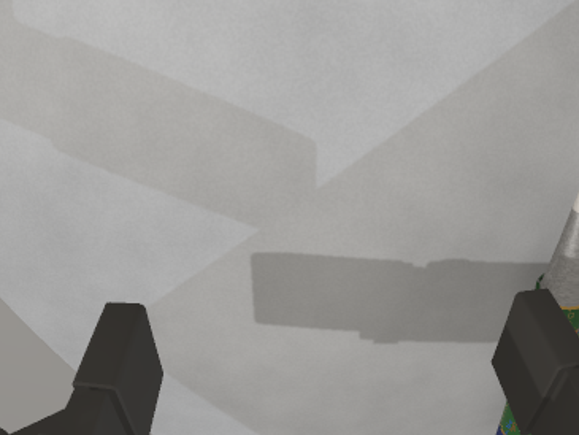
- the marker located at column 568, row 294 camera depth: 113 mm
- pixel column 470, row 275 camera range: 127 mm
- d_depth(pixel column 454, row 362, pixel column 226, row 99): 48 mm
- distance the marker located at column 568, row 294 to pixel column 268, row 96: 96 mm
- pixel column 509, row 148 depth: 107 mm
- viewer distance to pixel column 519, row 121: 103 mm
